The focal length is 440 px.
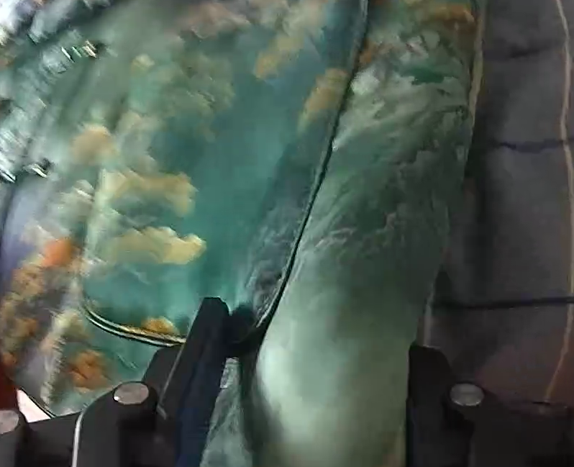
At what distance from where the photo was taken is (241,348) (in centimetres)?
10.8

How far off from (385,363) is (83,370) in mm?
137

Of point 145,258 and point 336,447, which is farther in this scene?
point 145,258

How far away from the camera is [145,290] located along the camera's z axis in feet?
0.53

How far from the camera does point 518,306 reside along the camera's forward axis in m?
0.13

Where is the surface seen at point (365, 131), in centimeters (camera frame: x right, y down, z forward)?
(2.3, -3.0, 12.9)

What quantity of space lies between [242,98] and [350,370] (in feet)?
0.40

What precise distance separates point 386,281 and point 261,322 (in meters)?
0.03

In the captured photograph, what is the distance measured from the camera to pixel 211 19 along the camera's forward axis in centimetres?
20.4

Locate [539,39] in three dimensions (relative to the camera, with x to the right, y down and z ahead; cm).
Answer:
(10.3, -7.6, 14.7)

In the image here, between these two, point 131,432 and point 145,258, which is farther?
point 145,258

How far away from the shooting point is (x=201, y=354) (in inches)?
3.63

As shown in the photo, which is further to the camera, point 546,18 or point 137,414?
point 546,18

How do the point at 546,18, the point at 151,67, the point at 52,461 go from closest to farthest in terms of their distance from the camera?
the point at 52,461
the point at 546,18
the point at 151,67

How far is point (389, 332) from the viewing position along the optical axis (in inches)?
3.62

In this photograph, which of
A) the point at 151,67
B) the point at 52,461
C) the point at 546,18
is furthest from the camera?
the point at 151,67

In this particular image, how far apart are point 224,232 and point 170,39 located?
0.406ft

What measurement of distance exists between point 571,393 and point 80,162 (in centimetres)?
23.9

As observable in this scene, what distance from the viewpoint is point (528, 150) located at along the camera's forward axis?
138 millimetres

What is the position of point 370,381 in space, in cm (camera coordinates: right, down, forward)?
(1.6, 3.0, 8.4)

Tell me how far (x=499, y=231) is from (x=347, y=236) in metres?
0.06

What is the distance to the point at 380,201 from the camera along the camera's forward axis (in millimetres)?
112

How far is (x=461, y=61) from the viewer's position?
0.13 metres
